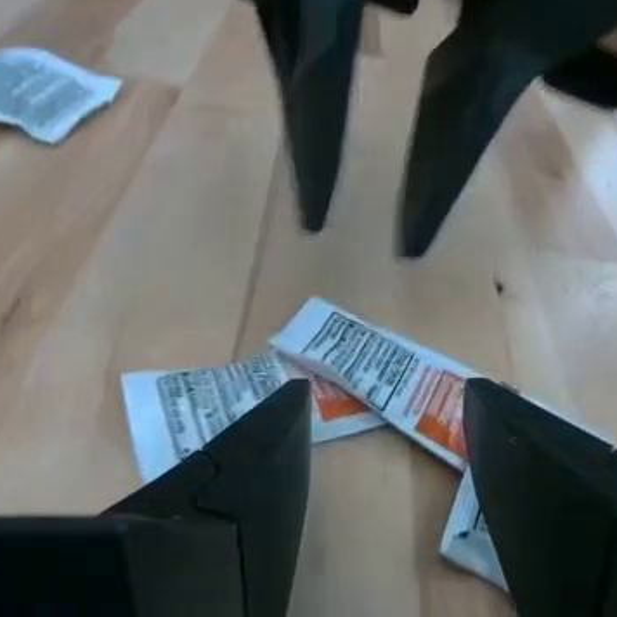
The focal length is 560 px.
The axial distance from the jaws to the orange-and-white packet located at 383,368 is 3.1 cm.
